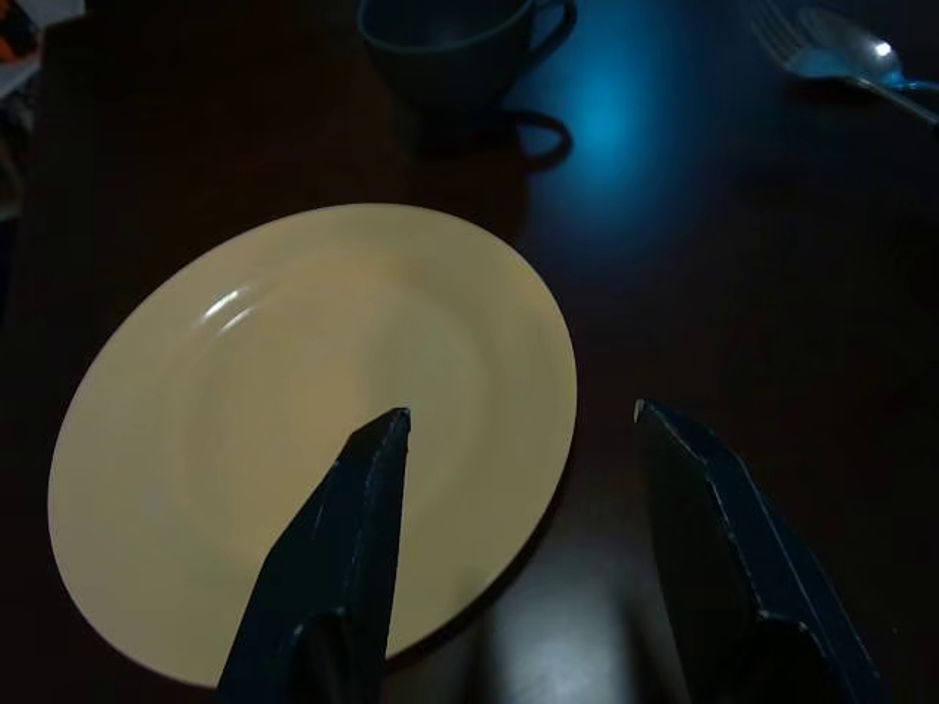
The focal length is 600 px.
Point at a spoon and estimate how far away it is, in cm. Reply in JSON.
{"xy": [872, 59], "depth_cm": 29.0}
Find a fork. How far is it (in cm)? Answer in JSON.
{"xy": [787, 44], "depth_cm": 32.0}
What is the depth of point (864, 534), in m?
0.189
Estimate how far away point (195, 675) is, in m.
0.190
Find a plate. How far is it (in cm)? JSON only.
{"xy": [333, 316], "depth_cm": 27.8}
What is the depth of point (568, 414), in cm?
21.6
